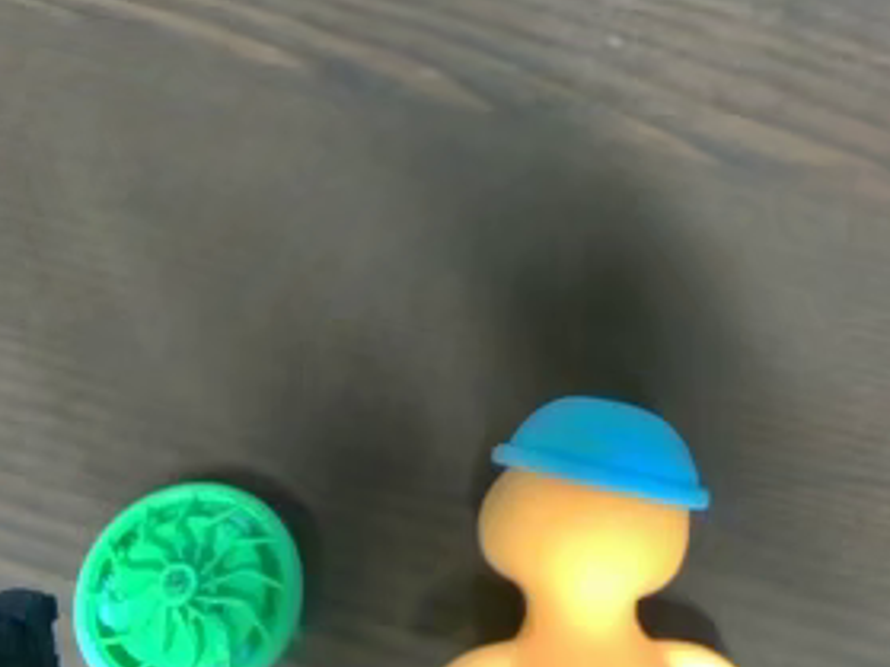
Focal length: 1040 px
Tell me how long the blue cap at x=594, y=442 is, end to end. Give it in cm.
Around 4.3 centimeters.
